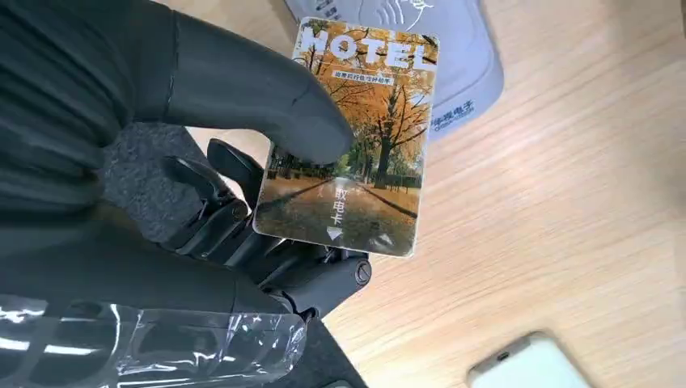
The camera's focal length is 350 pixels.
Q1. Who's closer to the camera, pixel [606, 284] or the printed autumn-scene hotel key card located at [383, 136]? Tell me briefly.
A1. the printed autumn-scene hotel key card located at [383, 136]

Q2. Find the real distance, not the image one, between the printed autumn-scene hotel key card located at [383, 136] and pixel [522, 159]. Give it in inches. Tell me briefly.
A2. Roughly 6.1 inches in a straight line.

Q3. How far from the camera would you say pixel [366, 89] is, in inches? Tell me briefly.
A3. 4.9 inches from the camera.

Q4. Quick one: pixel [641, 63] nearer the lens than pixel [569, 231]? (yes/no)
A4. Yes

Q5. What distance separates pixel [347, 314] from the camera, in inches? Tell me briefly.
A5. Approximately 11.2 inches.

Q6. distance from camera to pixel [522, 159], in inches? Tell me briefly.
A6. It's 9.3 inches away.

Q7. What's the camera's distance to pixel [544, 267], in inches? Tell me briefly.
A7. It's roughly 10.9 inches from the lens.

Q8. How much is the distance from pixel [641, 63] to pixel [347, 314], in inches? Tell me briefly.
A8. That's roughly 10.4 inches.

